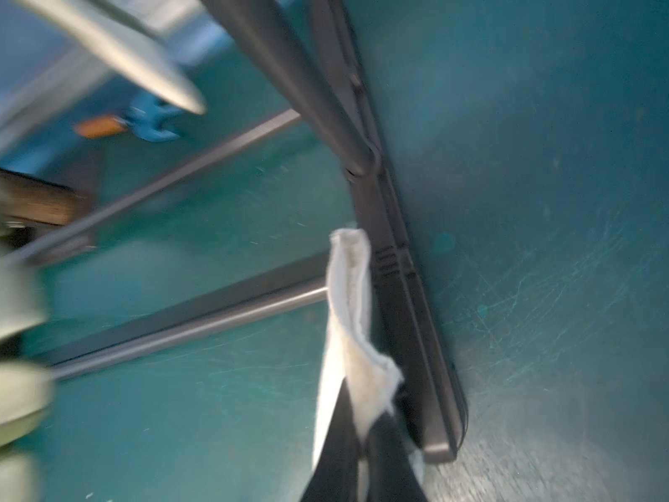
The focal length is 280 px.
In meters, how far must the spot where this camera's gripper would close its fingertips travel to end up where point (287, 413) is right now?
0.183

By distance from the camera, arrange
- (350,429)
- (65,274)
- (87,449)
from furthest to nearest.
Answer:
(65,274) → (87,449) → (350,429)

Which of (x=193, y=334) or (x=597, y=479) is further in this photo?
(x=193, y=334)

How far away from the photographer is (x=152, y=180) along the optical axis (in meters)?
0.328

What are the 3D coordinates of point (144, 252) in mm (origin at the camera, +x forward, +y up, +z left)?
(363, 0, 231)

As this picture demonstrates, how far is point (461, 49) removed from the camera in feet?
0.768

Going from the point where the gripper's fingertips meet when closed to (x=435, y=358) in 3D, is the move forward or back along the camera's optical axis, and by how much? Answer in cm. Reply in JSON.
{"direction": "forward", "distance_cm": 8.7}

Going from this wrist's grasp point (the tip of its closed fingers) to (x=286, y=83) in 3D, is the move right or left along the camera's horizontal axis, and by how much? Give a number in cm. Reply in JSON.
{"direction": "left", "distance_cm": 3.0}

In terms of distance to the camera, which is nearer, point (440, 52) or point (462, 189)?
point (462, 189)

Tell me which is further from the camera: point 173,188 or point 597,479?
point 173,188

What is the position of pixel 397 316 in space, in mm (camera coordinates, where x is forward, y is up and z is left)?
(193, -42, -44)

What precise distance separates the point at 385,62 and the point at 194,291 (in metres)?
0.297

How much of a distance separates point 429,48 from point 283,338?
28.2cm

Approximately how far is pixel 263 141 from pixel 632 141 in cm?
30.7

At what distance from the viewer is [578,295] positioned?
17.6 centimetres

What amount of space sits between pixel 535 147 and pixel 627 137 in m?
0.055

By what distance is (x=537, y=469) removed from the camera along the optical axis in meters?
0.175

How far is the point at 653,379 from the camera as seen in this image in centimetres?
15.7

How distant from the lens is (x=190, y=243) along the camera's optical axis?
0.333 metres

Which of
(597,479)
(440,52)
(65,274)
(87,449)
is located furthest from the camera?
(65,274)

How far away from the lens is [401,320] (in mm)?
191

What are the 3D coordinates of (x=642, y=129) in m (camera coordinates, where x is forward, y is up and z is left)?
(0.172, 0.077, -0.210)

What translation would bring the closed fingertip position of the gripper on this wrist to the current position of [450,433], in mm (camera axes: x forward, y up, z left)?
(72, -56, -62)

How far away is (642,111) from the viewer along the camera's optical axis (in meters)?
0.173

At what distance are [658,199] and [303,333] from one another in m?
0.272

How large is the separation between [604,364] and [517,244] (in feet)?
0.279

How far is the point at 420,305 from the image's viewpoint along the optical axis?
0.194 metres
